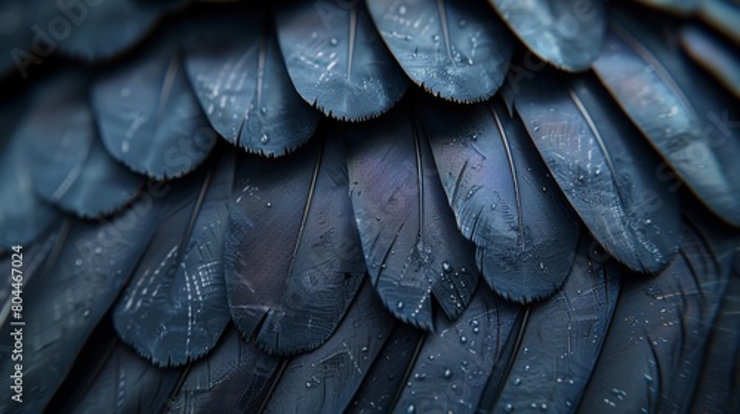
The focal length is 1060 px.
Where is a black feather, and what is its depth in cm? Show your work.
Pixel: (407, 222)
Opposite edges: (376, 123), (431, 326)
Size in the image = √((431 − 376)² + (326 − 123)²) = 210 px
Real size ≈ 3.3 cm
Distance = focal length × real size / size in the image = 1060 × 3.3 / 210 = 16.7 cm
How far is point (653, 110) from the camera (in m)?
0.17
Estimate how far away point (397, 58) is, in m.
0.16
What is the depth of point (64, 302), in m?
0.16
